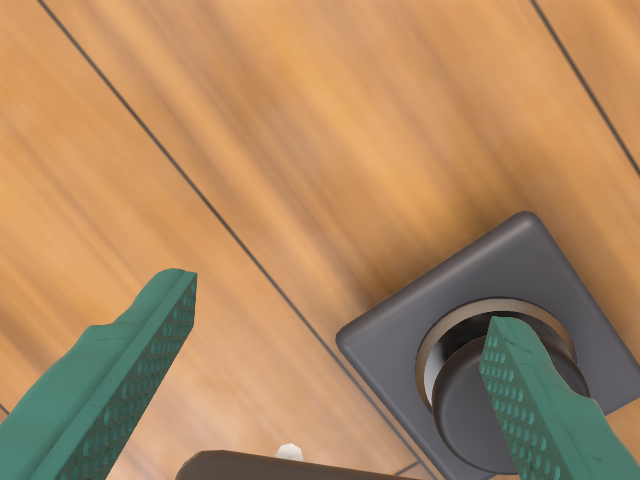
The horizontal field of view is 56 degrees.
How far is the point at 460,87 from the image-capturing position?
220mm

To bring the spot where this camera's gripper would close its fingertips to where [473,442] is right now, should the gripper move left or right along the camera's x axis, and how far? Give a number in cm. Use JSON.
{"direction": "right", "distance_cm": 4.6}

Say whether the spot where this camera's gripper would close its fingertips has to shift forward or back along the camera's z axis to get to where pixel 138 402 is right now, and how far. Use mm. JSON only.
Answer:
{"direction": "back", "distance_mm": 44}

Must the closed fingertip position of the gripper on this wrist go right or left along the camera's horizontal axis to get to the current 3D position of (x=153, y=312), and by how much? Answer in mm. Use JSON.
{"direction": "left", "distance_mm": 44}

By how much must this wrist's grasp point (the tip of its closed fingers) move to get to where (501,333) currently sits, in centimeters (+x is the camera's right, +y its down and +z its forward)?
(4.1, 0.1, -1.4)

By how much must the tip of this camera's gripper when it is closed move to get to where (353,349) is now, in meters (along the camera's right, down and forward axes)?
(0.007, 0.019, 0.062)

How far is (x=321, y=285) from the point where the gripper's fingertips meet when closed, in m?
0.08

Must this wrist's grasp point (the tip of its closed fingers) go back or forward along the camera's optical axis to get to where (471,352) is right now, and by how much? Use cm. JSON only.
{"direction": "forward", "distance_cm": 3.0}

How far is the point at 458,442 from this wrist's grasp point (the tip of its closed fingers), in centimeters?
7.2

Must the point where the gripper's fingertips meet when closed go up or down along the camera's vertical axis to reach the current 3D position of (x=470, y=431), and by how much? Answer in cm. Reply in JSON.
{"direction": "down", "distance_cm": 4.2}

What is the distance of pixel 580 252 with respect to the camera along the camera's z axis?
23.6cm

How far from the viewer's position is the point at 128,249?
24.7 cm

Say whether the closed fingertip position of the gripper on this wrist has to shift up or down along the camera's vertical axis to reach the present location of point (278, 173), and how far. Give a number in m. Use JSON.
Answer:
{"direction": "up", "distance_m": 0.048}

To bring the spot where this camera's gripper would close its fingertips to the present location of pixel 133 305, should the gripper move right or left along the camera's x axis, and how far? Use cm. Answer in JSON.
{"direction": "left", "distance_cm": 5.0}

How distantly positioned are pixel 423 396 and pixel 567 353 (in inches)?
2.19

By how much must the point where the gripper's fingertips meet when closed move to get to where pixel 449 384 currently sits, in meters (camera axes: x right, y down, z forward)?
(0.037, 0.025, 0.031)

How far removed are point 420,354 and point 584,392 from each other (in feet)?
0.19

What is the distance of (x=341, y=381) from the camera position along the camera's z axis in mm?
261

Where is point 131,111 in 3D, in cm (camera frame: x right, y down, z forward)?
(-7.2, -4.9, 22.9)

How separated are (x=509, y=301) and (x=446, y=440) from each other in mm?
54
